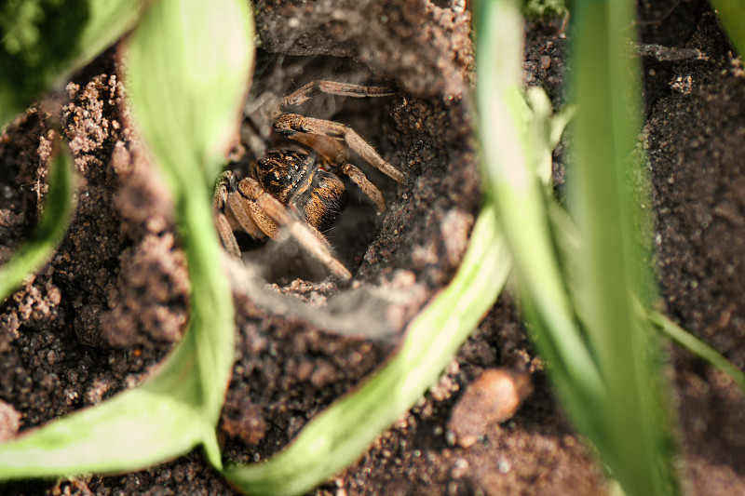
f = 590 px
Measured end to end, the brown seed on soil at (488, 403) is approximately 2 cm.
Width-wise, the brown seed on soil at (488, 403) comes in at 1 cm.
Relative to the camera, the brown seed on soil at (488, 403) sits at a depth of 11 cm.
